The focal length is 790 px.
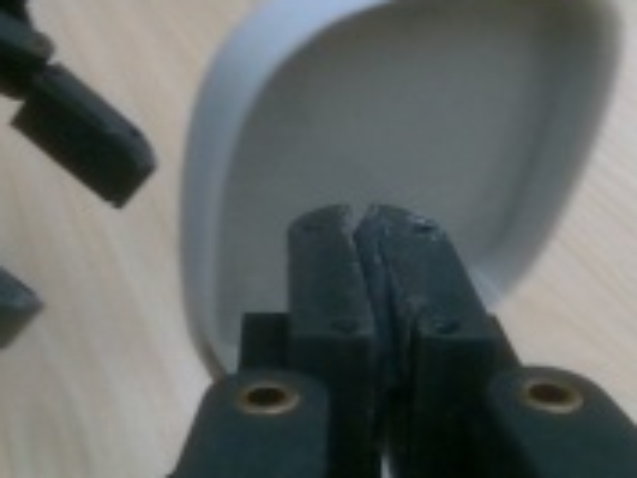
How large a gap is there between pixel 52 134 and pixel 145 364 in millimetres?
88

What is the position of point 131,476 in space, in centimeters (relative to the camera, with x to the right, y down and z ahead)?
(-5.7, 7.1, 23.5)

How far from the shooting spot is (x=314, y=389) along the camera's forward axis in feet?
0.23

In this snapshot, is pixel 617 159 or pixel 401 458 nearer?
pixel 401 458

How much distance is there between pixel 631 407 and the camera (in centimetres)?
28.6

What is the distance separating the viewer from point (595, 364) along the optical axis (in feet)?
0.98

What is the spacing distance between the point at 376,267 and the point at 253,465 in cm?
3.8

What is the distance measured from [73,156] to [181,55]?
200 millimetres

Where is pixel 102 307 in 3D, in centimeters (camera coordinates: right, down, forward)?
(-7.8, 2.4, 27.9)

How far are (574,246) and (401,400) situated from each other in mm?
284

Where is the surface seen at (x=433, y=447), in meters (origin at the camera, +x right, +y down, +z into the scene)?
(0.011, 0.021, 0.078)

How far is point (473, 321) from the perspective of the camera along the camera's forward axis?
8.0 cm

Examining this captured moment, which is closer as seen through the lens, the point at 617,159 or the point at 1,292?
the point at 1,292

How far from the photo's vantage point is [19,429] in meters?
0.24

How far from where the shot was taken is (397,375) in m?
0.08

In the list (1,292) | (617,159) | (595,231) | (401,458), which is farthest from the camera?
(617,159)

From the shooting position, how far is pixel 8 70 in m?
0.21

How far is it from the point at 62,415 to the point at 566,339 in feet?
0.61

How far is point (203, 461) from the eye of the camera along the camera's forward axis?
6.1 centimetres

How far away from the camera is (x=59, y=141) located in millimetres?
219

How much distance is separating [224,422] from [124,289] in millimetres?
229

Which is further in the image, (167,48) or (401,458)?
(167,48)

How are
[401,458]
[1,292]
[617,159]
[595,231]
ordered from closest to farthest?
[401,458] < [1,292] < [595,231] < [617,159]
